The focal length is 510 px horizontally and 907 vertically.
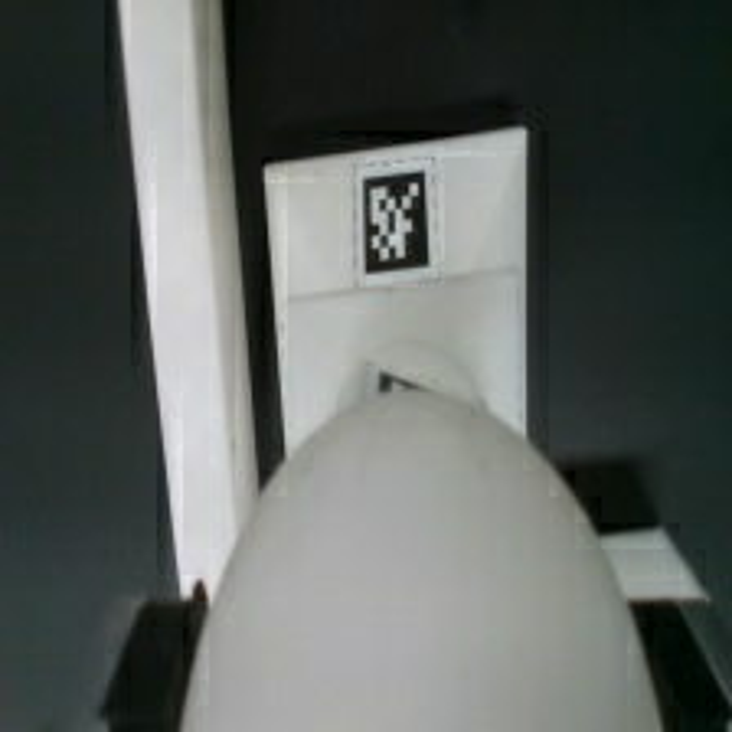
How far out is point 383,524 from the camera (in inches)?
2.50

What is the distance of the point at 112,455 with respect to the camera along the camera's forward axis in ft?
0.648

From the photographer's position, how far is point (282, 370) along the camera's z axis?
0.187m

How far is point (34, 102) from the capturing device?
178 mm

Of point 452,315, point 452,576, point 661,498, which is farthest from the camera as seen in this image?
point 661,498

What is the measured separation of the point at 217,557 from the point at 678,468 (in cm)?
16.6

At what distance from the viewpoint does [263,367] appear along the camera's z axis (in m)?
0.190

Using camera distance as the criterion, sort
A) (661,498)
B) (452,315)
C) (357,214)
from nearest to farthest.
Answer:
(452,315) → (357,214) → (661,498)

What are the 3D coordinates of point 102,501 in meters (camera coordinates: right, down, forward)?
(-0.104, 0.031, 0.200)

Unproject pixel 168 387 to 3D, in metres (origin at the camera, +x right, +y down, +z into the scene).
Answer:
(-0.063, 0.005, 0.161)

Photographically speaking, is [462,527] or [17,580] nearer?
[462,527]

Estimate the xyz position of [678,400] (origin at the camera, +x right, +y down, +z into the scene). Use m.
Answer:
(0.111, 0.008, 0.187)

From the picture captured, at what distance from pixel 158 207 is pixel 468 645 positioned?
0.126m

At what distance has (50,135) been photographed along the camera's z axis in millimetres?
180

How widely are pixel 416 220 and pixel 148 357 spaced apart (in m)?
0.103

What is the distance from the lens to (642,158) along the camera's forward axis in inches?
6.89

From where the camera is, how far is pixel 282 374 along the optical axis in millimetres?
187

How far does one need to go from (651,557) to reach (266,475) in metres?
0.139

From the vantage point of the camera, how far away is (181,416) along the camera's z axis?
16.3 centimetres

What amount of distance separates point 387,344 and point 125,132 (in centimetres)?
11.4

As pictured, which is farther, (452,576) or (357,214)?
(357,214)

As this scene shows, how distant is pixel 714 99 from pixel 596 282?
0.049 meters

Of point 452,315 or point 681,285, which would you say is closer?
point 452,315
